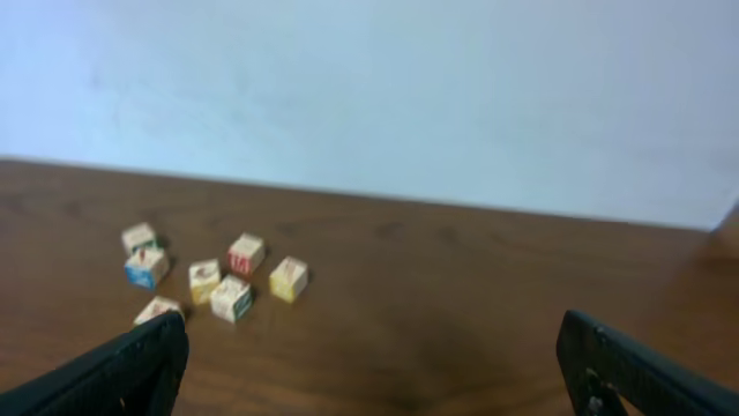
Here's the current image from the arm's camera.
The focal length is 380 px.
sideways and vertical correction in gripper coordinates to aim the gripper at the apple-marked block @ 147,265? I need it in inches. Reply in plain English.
The in-plane displacement from the gripper axis to the apple-marked block @ 147,265 amounts to 9.6 inches to the left and 6.3 inches down.
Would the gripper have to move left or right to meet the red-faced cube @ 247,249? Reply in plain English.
Relative to my fingers, the red-faced cube @ 247,249 is on my left.
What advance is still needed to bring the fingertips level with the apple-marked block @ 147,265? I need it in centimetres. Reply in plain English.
In the gripper's forward direction, the gap from the tips to the apple-marked block @ 147,265 measures 27.5 centimetres.
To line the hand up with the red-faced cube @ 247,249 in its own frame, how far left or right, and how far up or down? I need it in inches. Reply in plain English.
In gripper coordinates, pointing the fingers straight at the red-faced cube @ 247,249 calls for a shift of 5.7 inches to the left and 6.3 inches down.
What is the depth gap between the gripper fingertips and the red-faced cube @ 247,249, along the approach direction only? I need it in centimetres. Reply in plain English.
The forward distance from the fingertips along the tool axis to the red-faced cube @ 247,249 is 31.4 centimetres.
